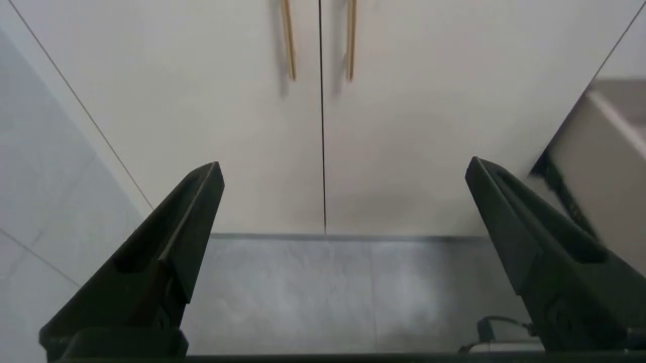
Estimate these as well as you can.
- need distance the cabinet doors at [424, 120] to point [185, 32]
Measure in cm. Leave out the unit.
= 37.2
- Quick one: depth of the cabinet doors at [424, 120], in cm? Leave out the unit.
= 53.7
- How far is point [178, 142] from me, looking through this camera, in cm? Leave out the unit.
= 56.8
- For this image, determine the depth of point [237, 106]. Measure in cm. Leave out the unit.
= 51.3
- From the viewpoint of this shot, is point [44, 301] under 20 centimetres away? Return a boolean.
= false
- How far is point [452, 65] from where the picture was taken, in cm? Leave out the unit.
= 46.2
